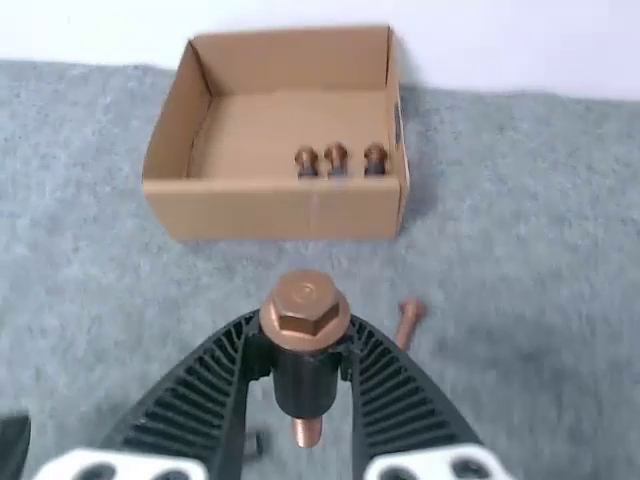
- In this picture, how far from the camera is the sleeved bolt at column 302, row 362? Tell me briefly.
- About 4.6 inches from the camera.
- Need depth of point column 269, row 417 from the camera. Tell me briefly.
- It's roughly 11.7 inches from the lens.
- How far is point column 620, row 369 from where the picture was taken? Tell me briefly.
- Depth: 11.7 inches.
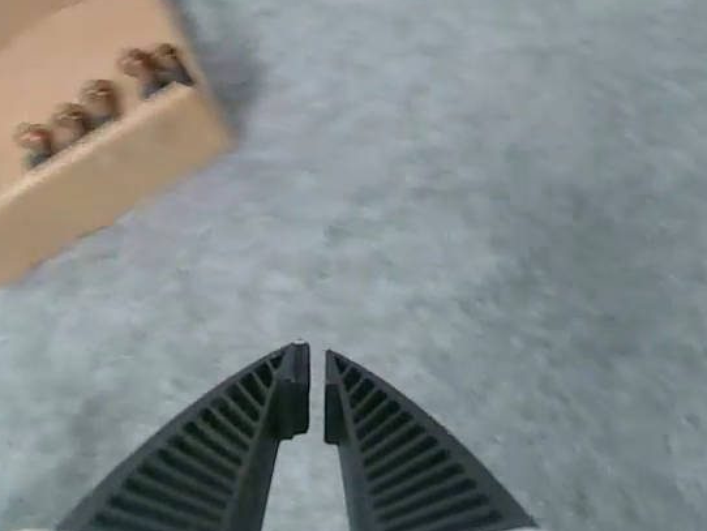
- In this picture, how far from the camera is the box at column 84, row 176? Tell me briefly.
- About 13.3 inches from the camera.
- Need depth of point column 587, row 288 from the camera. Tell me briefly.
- It's roughly 12.3 inches from the lens.
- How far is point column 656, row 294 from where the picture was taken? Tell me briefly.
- Depth: 12.0 inches.
